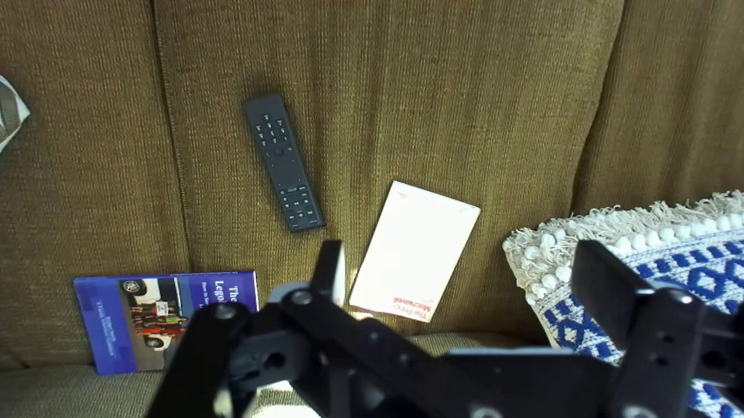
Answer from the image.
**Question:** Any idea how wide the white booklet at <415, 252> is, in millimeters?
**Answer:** About 126 mm across.

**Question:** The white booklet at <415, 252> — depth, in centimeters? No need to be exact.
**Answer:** Approximately 59 cm.

